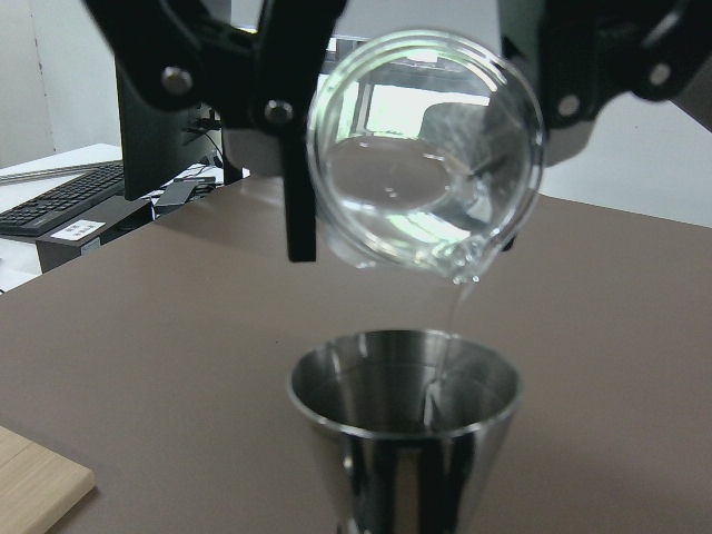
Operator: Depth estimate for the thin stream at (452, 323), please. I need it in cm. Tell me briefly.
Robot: About 67.1 cm.
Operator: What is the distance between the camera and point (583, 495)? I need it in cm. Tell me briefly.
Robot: About 44.3 cm from the camera.
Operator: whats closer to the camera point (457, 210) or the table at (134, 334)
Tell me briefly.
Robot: Point (457, 210) is closest.
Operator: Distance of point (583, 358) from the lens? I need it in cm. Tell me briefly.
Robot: Point (583, 358) sits about 62.5 cm away.
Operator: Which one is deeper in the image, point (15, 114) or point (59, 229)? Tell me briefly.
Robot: Point (15, 114) is farther.
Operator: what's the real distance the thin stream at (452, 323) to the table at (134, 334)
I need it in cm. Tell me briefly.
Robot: approx 38.6 cm
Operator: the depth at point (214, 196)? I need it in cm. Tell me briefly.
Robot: Its depth is about 100.1 cm.
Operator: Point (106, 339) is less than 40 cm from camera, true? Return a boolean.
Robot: false
